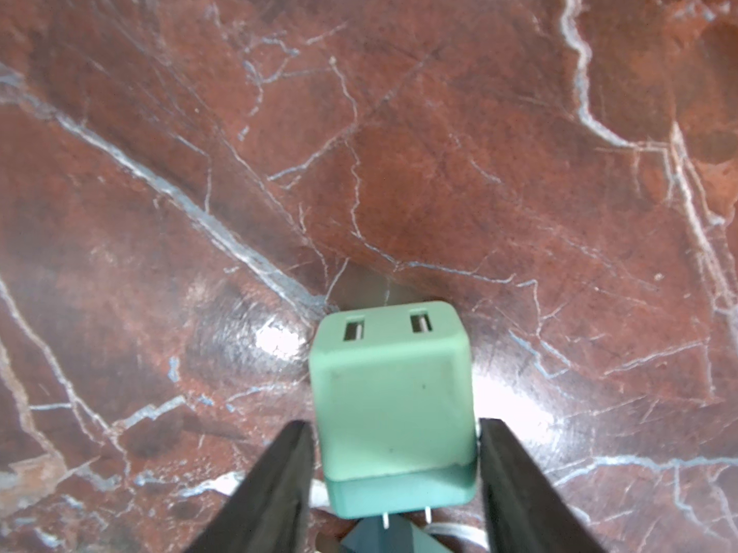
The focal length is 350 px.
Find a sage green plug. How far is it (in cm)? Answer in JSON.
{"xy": [391, 362], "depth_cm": 8.3}
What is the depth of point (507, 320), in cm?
10.9
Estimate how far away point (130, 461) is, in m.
0.12
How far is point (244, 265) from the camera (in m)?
0.10
